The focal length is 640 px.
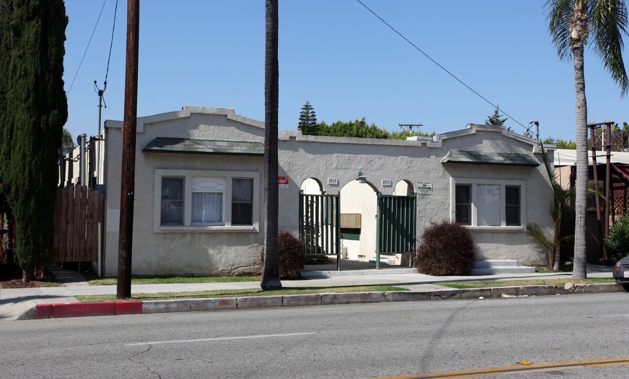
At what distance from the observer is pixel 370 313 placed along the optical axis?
11352mm

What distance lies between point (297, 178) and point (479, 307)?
6.81m

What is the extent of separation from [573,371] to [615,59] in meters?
12.7

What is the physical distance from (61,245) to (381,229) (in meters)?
8.49

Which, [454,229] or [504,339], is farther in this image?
[454,229]

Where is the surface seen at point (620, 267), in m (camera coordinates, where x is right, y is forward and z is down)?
(7.27, 15.13, 1.85)

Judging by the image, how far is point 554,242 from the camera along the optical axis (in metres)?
19.5

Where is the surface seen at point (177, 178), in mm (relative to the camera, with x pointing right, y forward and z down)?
(-3545, 16453, -292)

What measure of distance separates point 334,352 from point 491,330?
9.53 feet

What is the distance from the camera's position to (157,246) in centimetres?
1609

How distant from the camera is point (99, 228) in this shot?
15617 millimetres

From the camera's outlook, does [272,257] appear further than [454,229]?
No

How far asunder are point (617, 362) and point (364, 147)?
38.3ft

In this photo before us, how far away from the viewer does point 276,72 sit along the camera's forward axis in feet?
44.4

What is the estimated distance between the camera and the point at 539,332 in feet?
29.6

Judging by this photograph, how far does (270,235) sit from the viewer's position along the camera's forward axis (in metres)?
13.4

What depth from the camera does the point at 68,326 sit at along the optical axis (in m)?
9.92

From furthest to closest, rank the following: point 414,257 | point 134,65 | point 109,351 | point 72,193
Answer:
1. point 414,257
2. point 72,193
3. point 134,65
4. point 109,351

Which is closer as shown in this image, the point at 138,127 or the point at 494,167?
the point at 138,127

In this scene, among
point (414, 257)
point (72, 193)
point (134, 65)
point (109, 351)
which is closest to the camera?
point (109, 351)

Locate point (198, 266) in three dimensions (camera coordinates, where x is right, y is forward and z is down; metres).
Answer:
(-2.98, 16.44, 1.97)

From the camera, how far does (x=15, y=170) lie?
13.8 metres

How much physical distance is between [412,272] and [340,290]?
5159 millimetres
